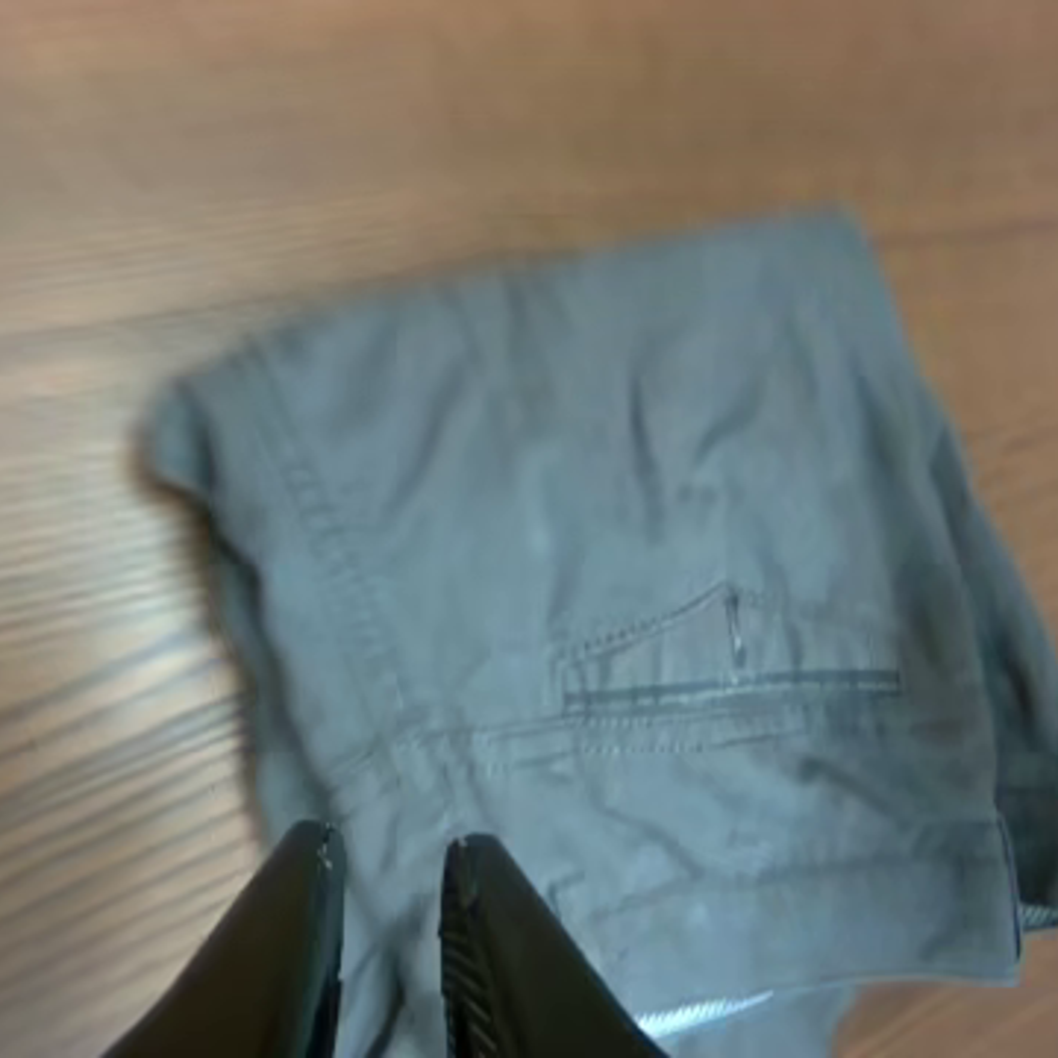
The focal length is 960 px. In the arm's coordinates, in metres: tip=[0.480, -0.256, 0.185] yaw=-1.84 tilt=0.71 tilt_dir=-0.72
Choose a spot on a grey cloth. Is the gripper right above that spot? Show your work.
Grey cloth: pixel (636, 627)
Where the gripper would land: (156, 757)
Offset right in the image ~ 0.124 m
Offset up in the image ~ 0.037 m
Image right, in the arm's axes = (cos(yaw), sin(yaw)) = (cos(-1.84), sin(-1.84)) = (-0.266, -0.964)
Image up, in the arm's axes = (-sin(yaw), cos(yaw)) = (0.964, -0.266)
Move = offset right * image right + offset up * image up = 0.124 * (-0.266, -0.964) + 0.037 * (0.964, -0.266) = (0.003, -0.129) m
Target = tip + move = (0.480, -0.256) + (0.003, -0.129) = (0.483, -0.385) m
Length of the move = sqrt(0.003**2 + (-0.129)**2) = 0.129 m
Lined up (within 0.02 m)? 0.129 >= 0.02, so no
